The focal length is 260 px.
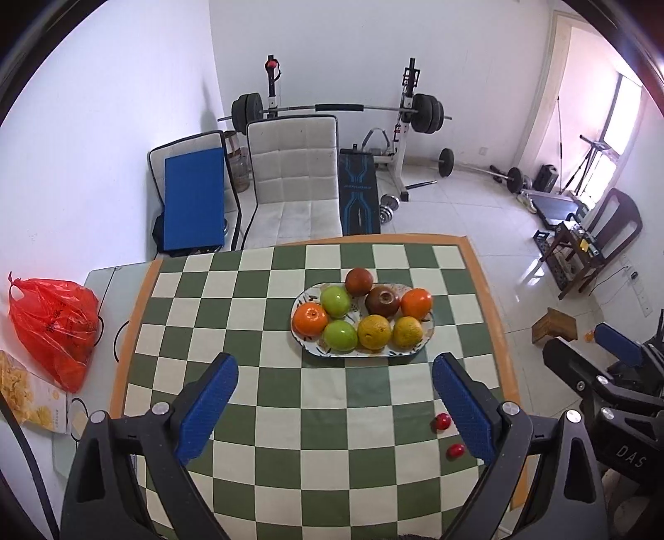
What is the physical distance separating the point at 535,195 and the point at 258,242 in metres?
2.701

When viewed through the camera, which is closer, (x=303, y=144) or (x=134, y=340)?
(x=134, y=340)

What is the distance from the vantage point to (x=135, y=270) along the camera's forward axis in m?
0.556

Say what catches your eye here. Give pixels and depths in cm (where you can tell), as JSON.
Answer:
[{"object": "oval patterned plate", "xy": [409, 353], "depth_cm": 42.0}, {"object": "red plastic bag", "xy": [54, 322]}, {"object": "snack box", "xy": [25, 395]}]

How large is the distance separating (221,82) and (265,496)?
2360 mm

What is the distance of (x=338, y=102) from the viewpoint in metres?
1.657

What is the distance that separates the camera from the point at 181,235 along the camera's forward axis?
0.923 metres

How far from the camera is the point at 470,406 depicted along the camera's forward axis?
0.245 feet

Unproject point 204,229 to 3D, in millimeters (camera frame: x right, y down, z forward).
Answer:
(-535, -219, 941)

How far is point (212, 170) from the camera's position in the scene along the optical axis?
2.922ft

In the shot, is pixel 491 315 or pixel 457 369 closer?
pixel 457 369

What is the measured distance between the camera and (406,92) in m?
1.384

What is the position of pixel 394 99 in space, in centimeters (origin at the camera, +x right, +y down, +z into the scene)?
(49.3, -147.7, 162.8)

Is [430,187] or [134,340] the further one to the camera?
[430,187]

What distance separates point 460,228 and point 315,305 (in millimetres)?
1621

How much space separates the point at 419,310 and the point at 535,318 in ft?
4.616

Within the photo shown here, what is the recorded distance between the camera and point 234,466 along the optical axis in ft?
1.056

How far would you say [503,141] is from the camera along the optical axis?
6.158 feet
